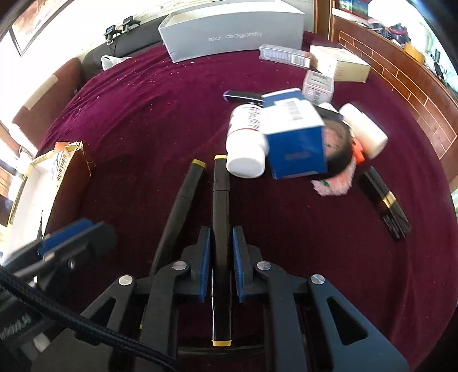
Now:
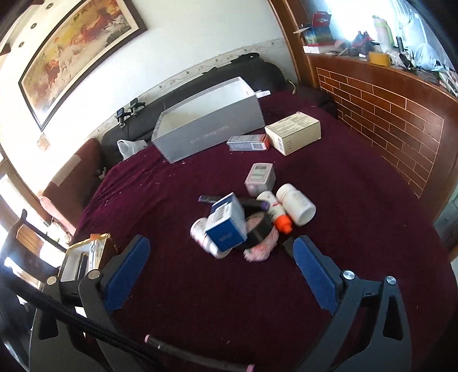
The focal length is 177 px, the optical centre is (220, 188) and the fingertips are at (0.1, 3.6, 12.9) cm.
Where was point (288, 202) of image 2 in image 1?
[357, 124]
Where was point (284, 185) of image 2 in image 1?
[346, 105]
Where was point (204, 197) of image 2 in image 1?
[233, 93]
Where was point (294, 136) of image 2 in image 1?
[348, 65]
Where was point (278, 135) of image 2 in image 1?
[331, 56]
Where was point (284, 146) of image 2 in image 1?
[335, 70]
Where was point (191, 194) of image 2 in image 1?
[208, 92]
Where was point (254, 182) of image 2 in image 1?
[317, 87]
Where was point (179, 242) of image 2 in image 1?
[188, 152]
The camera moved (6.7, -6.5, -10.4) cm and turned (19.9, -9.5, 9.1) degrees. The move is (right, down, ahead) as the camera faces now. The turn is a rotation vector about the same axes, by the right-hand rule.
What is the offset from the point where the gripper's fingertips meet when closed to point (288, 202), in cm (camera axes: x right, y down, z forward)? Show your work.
Match in image 1: (357, 124)
Lens distortion: too large to triangulate
Estimated depth ≈ 22.4 cm
Right of the camera ≈ 9.2 cm
Down from the camera ≈ 1.9 cm
Offset = (right, down, depth) - fingertips = (9.2, 1.9, 22.4) - (0.1, 3.6, 12.9) = (9.1, -1.7, 9.5) cm
Between the fingers? no
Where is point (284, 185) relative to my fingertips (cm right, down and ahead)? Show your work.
Match in image 1: (346, 105)
Lens distortion: too large to triangulate
Estimated depth ≈ 24.5 cm
Right of the camera ≈ 9.3 cm
Down from the camera ≈ -0.4 cm
Offset = (right, down, depth) - fingertips = (9.3, -0.4, 24.5) - (0.1, 3.6, 12.9) = (9.2, -4.0, 11.6) cm
Between the fingers? no
